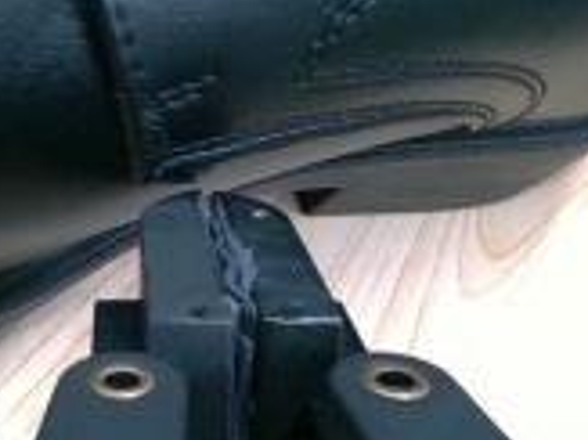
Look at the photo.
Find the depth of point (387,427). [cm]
The camera is 6.9 centimetres from point (387,427).
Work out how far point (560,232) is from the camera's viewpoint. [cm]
Looks like 21.7 centimetres.
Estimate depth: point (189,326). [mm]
Looks like 78 millimetres.
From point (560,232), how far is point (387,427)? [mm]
159 millimetres or so.
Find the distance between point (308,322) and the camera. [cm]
It's roughly 8.1 centimetres from the lens.
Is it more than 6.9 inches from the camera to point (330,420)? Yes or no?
No
